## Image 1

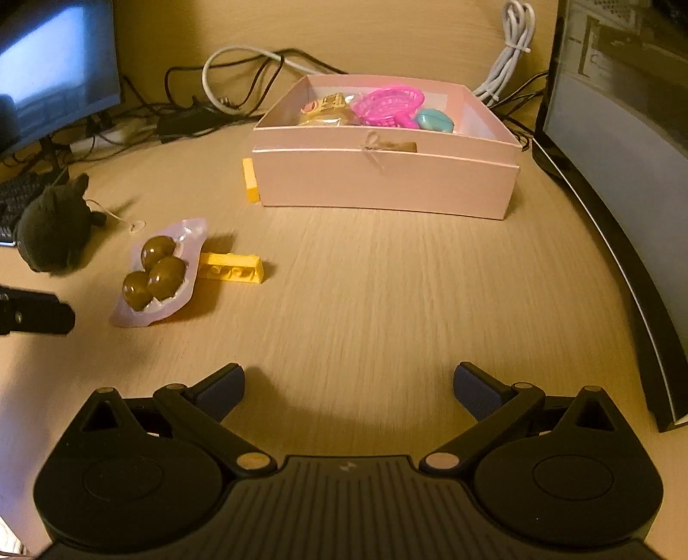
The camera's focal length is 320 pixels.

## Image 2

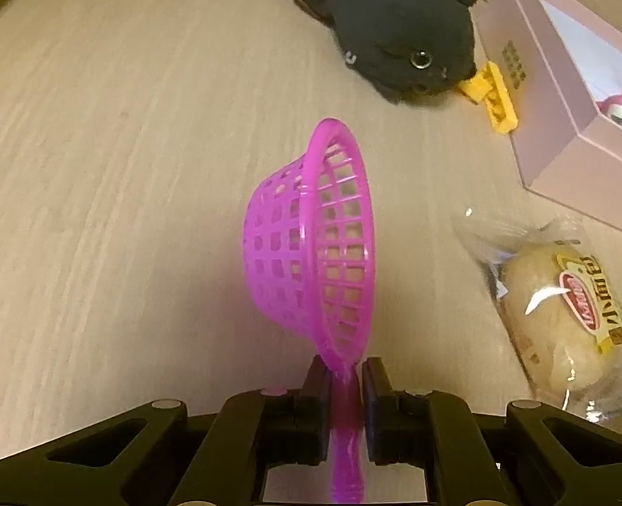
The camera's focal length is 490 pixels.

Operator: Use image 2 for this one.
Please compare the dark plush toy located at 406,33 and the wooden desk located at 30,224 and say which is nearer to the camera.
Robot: the wooden desk
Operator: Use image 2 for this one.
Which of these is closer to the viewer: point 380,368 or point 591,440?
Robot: point 591,440
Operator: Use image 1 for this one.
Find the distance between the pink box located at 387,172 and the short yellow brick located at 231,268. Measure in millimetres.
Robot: 124 mm
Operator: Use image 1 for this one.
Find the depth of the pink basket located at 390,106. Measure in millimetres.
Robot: 297 mm
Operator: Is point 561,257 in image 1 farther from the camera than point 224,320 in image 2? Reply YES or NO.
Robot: YES
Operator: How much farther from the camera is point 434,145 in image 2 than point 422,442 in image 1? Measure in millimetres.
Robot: 125 mm
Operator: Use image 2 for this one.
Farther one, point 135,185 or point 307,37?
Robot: point 307,37
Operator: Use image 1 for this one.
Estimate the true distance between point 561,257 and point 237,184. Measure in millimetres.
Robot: 286 mm
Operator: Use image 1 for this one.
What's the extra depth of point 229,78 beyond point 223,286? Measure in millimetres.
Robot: 191 mm
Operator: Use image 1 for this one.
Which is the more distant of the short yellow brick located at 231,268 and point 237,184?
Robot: point 237,184
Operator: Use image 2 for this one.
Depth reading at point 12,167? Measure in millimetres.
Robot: 167 mm
